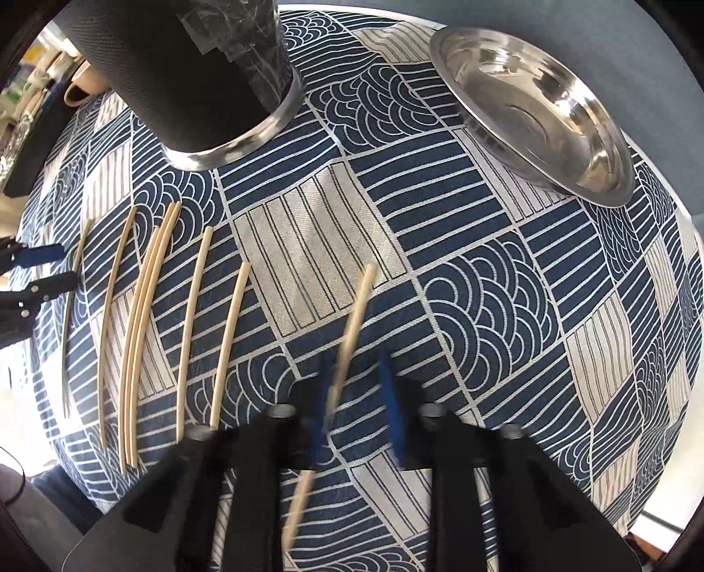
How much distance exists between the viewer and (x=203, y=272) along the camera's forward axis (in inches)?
5.45

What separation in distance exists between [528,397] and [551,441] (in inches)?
1.77

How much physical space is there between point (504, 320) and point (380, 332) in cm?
6.9

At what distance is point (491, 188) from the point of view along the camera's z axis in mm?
141

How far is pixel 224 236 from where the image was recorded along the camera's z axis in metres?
0.141

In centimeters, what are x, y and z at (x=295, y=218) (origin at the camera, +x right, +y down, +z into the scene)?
(-3.0, -4.0, 14.0)

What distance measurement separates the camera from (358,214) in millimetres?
140

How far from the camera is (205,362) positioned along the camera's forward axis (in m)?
0.133

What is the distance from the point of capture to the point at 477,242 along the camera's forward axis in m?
0.137

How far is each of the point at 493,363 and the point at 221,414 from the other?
5.99 inches

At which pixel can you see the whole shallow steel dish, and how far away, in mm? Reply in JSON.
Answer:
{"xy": [534, 108], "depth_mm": 144}

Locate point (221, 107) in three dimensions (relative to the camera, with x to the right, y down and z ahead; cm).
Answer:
(-7.0, -10.0, 10.9)

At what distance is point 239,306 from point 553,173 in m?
0.176

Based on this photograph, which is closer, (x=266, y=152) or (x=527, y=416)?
(x=527, y=416)

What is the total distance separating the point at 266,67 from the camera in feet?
0.336

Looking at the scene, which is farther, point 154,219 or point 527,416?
point 154,219

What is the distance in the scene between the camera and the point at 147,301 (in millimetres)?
134

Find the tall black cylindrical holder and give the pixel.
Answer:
(185,66)

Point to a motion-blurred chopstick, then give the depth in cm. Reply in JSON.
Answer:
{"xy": [352, 323], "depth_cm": 13.4}
